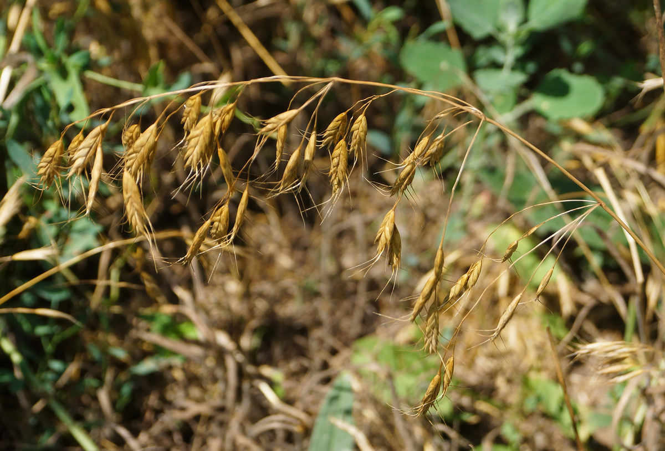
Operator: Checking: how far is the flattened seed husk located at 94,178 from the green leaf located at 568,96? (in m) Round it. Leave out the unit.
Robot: 0.21
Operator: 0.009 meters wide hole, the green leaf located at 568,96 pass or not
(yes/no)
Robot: no
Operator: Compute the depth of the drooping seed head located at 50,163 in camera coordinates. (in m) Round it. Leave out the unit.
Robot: 0.16
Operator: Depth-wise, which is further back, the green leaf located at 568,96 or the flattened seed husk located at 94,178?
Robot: green leaf
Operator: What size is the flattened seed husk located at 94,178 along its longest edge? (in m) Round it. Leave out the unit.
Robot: 0.02
